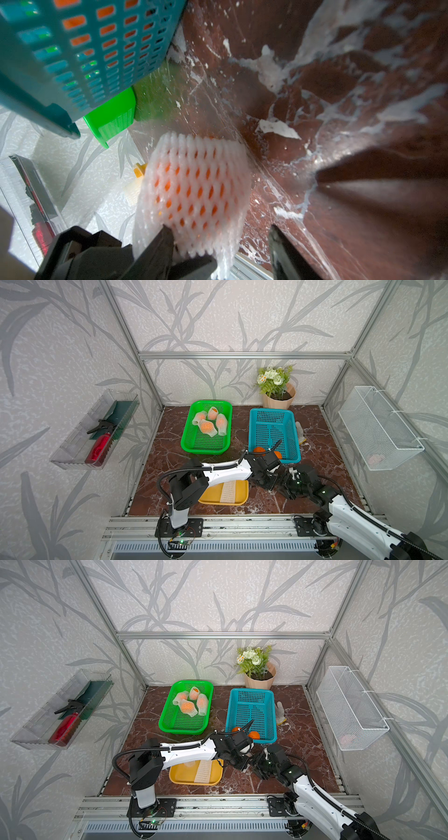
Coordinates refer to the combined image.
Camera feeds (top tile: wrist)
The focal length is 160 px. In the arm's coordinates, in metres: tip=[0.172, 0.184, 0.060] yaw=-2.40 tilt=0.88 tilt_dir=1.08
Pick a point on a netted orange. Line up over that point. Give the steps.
Netted orange: pixel (199, 192)
Going straight down, the gripper lands at: (226, 223)
Offset right in the picture ≈ -0.019 m
Offset up in the picture ≈ 0.018 m
Picture right, in the arm's axes = (cos(yaw), sin(yaw)) = (cos(-2.40), sin(-2.40)) = (-0.737, -0.675)
Picture up, in the arm's axes = (-sin(yaw), cos(yaw)) = (0.675, -0.737)
Move = offset right · picture right + offset up · picture up = -0.019 · (-0.737, -0.675) + 0.018 · (0.675, -0.737) = (0.026, 0.000) m
Goal = tip + move = (0.172, 0.184) + (0.026, 0.000) = (0.198, 0.184) m
Length of the move = √(0.026² + 0.000²) = 0.026 m
Lined up before moving (within 0.02 m)? 0.026 ≥ 0.02, so no
